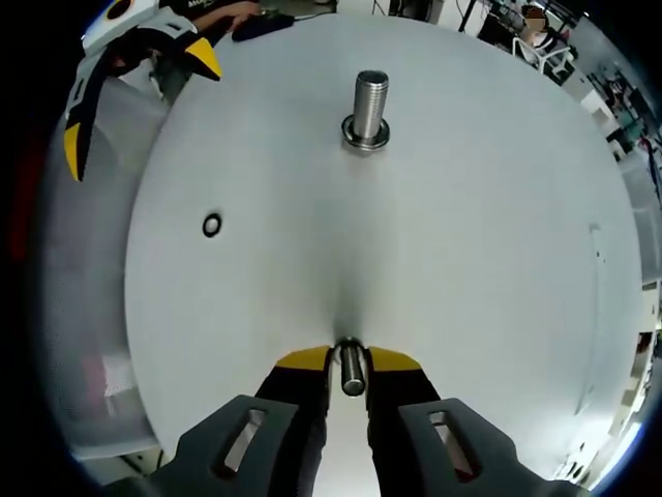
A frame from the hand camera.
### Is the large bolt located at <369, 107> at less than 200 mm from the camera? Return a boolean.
True

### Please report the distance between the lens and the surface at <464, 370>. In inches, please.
Approx. 4.9 in

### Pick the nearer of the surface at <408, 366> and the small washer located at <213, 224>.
The surface at <408, 366>

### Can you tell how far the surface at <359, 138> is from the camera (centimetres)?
Approx. 14.0 cm

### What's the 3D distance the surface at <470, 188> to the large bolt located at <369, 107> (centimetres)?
Approx. 10.2 cm

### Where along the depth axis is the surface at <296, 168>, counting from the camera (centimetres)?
Approx. 15.3 cm

